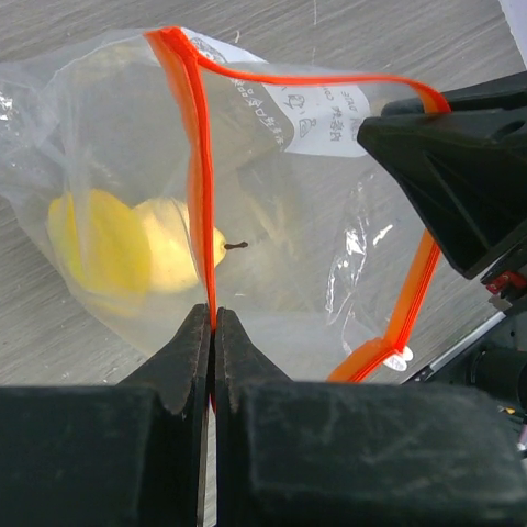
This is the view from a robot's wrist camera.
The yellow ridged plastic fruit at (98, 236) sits 34.8 cm from the camera.
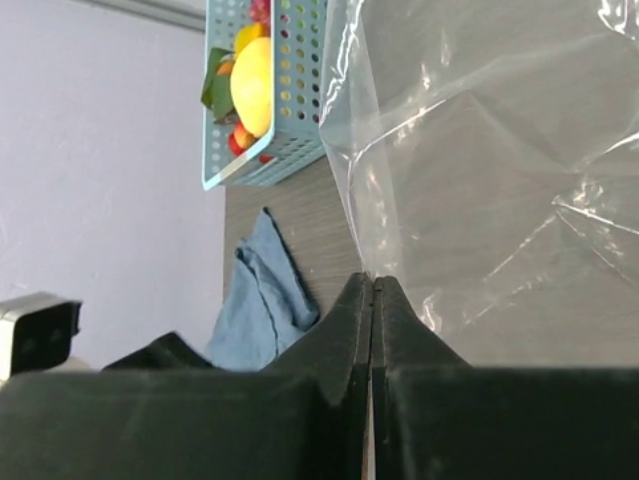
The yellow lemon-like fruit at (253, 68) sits 46.5 cm from the camera.
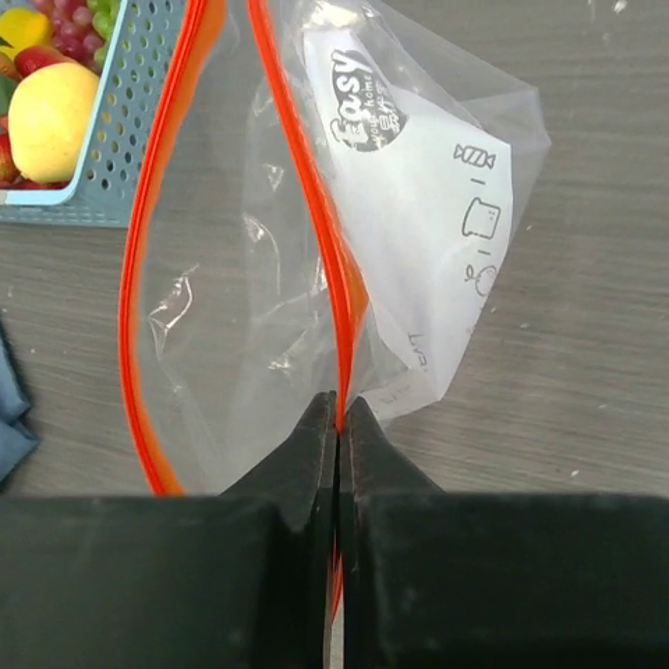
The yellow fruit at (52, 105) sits 37.8 cm from the camera.
